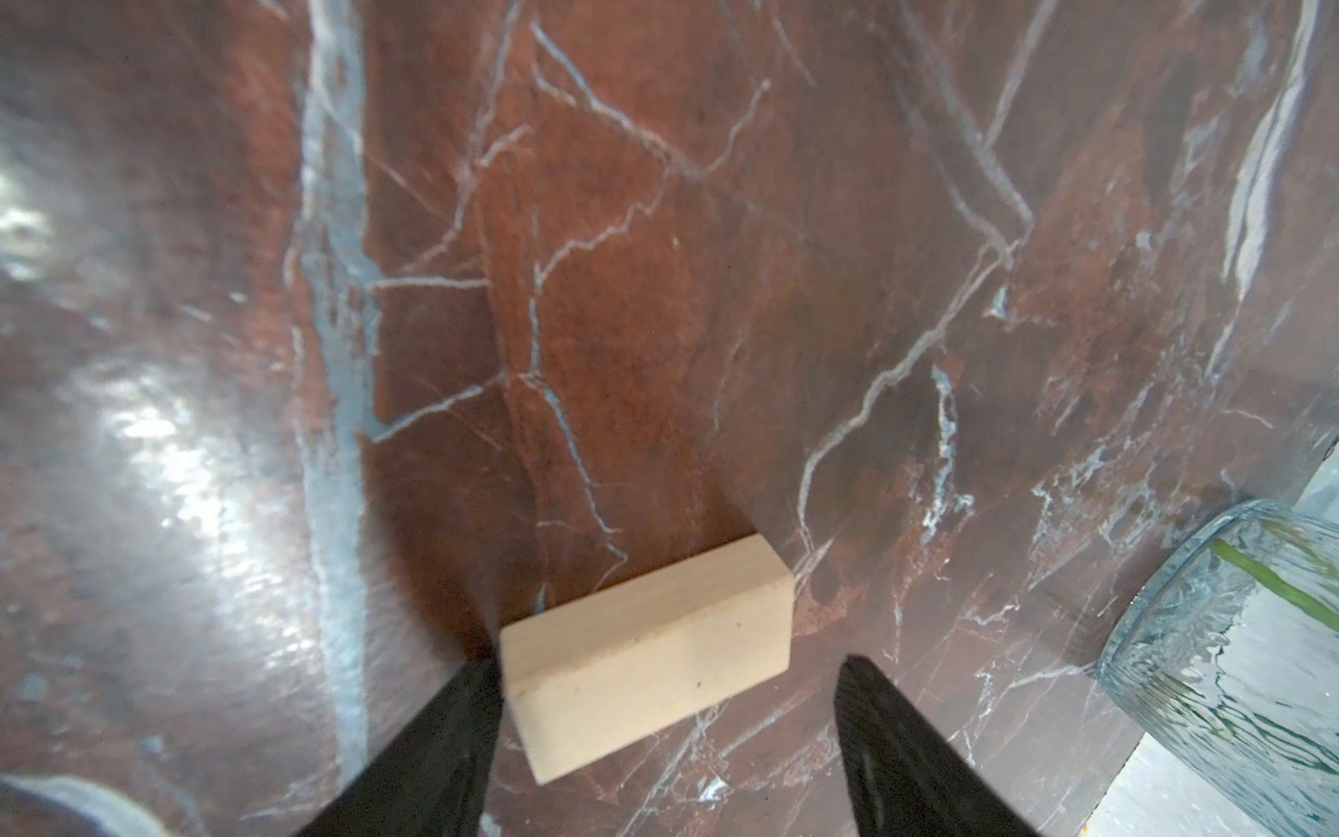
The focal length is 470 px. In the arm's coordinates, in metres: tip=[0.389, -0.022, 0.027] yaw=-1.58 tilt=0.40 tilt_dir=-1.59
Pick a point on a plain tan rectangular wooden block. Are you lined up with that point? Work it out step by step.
Plain tan rectangular wooden block: pixel (644, 675)
Going straight down, the gripper lands at: (667, 682)
Offset right in the image: about -0.005 m
Offset up in the image: about 0.005 m
Image right, in the arm's axes = (cos(yaw), sin(yaw)) = (cos(-1.58), sin(-1.58)) = (-0.009, -1.000)
Image up, in the arm's axes = (-sin(yaw), cos(yaw)) = (1.000, -0.009)
Move = offset right * image right + offset up * image up = -0.005 * (-0.009, -1.000) + 0.005 * (1.000, -0.009) = (0.005, 0.005) m
New position = tip + move = (0.389, -0.022) + (0.005, 0.005) = (0.394, -0.017) m
Length of the move = sqrt(0.005^2 + 0.005^2) = 0.007 m
Lined up (within 0.02 m)? 0.007 < 0.02, so yes
